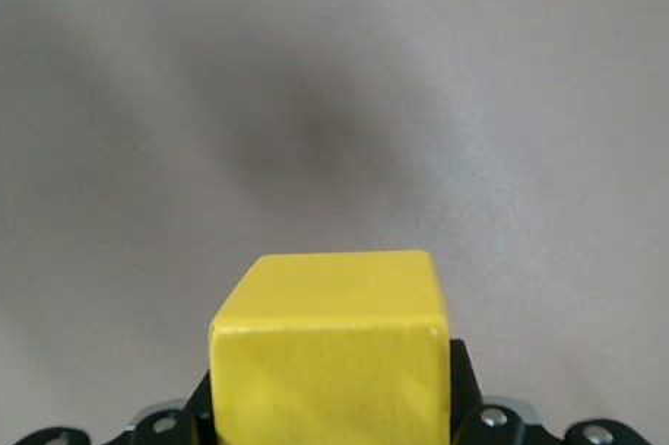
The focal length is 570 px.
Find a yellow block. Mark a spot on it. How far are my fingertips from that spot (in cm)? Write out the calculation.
Where the fingertips would meet: at (344, 366), depth ≈ 16.4 cm
Yellow block: at (330, 342), depth ≈ 11.6 cm
Forward = object depth − fingertip depth = 11.6 − 16.4 = -4.8 cm
Right of the fingertips ≈ 0.0 cm
Down from the fingertips ≈ -2.3 cm
Straight-line distance = √(forward² + right² + down²) = √((-4.8)² + 0.0² + (-2.3)²) = 5.3 cm
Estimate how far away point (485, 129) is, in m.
0.32
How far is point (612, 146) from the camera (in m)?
0.32
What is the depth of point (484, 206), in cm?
32.6
